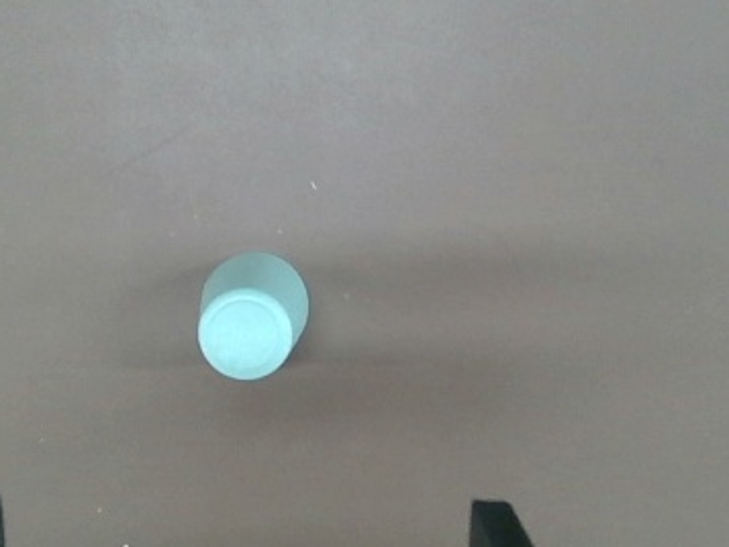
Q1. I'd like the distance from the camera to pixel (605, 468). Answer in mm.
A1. 592 millimeters.

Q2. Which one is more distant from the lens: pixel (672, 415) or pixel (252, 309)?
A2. Pixel (672, 415).

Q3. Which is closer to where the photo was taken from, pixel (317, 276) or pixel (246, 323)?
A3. Pixel (246, 323).

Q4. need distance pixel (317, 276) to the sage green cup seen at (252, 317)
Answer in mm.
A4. 94 millimeters.

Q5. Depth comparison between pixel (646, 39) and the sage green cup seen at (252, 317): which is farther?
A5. Pixel (646, 39).

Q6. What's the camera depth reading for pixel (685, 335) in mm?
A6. 578 millimeters.

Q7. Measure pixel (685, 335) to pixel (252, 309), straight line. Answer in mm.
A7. 312 millimeters.

